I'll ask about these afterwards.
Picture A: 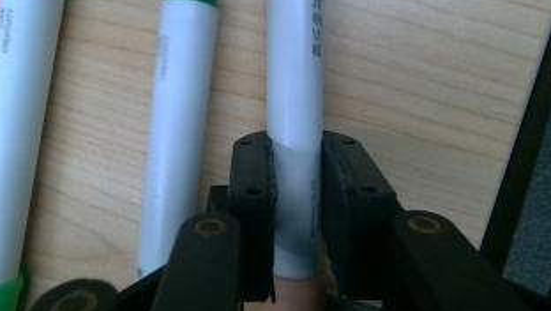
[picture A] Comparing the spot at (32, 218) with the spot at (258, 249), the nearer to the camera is the spot at (258, 249).
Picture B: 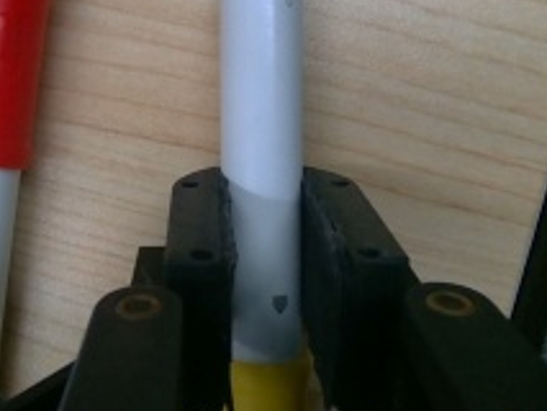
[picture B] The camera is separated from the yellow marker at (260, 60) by 8.0 cm.
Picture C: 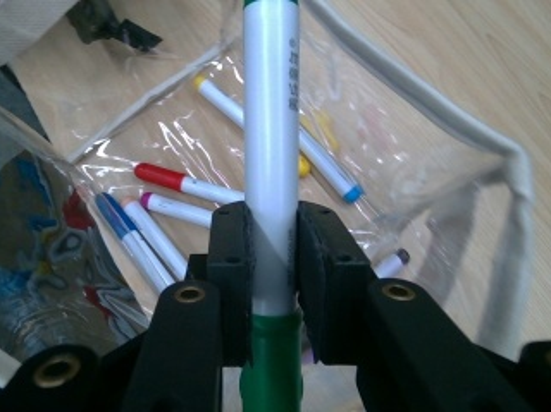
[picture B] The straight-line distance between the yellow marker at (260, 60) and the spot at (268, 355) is 4.3 cm.
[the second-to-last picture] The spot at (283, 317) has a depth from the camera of 8.4 cm.
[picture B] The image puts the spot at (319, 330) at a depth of 7.8 cm.
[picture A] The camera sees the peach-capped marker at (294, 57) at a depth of 8.3 cm.
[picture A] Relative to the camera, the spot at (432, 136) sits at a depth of 11.2 cm.
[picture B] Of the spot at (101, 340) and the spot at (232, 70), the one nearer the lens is the spot at (101, 340).
